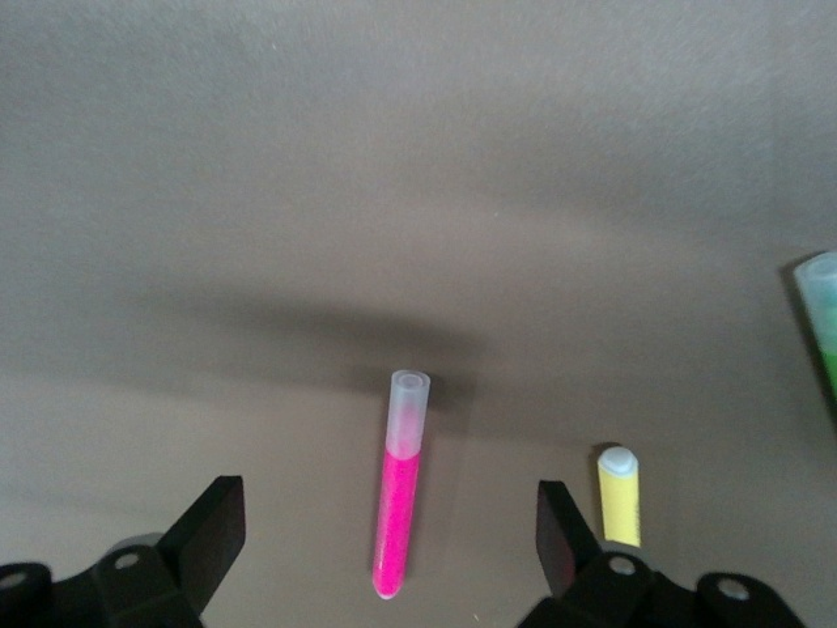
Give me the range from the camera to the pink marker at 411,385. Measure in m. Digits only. 0.203
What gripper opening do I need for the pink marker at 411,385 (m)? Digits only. 0.014
